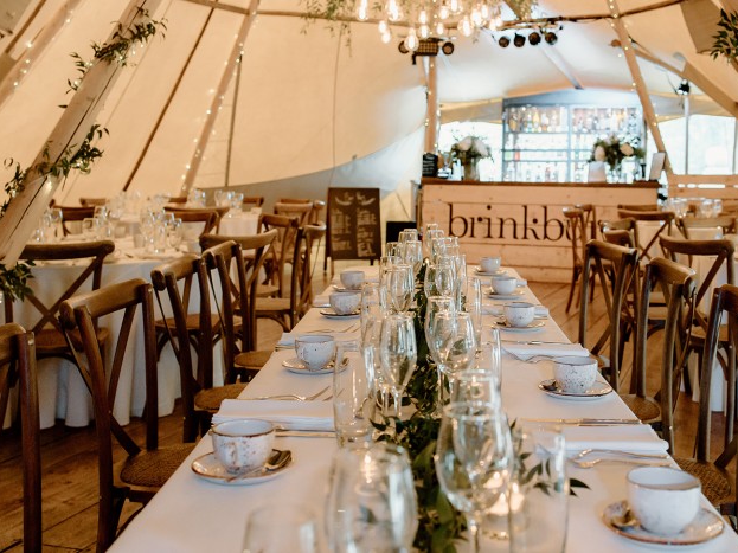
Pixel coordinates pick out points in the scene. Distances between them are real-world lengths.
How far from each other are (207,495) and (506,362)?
1.11 meters

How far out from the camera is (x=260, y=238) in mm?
4379

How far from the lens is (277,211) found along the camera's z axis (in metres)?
8.71

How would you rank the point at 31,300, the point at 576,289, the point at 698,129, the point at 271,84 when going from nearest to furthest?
the point at 31,300, the point at 576,289, the point at 271,84, the point at 698,129

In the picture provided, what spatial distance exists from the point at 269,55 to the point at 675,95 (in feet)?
21.6

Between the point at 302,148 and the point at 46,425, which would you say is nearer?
the point at 46,425

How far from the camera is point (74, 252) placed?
12.7 ft

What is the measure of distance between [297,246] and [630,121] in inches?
433

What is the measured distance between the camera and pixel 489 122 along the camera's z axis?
51.0 ft

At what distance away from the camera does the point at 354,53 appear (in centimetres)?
1149

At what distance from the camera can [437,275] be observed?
2.62 m

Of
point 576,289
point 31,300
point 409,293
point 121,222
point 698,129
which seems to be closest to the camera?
point 409,293

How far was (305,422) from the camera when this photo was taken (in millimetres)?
1821

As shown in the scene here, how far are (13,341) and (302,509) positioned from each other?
1169mm

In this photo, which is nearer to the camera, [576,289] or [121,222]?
[121,222]

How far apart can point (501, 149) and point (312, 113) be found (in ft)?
15.4

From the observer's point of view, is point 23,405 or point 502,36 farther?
point 502,36

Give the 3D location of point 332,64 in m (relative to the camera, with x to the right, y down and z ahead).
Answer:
(-0.46, -2.64, 11.46)

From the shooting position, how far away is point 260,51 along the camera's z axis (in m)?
10.9

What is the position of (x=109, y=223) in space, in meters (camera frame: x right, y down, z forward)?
(-1.42, -0.29, 5.08)

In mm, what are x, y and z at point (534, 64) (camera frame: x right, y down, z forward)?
(2424, -3099, 13391)

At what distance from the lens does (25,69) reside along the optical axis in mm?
7537

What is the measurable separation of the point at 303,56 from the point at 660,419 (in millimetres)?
8948
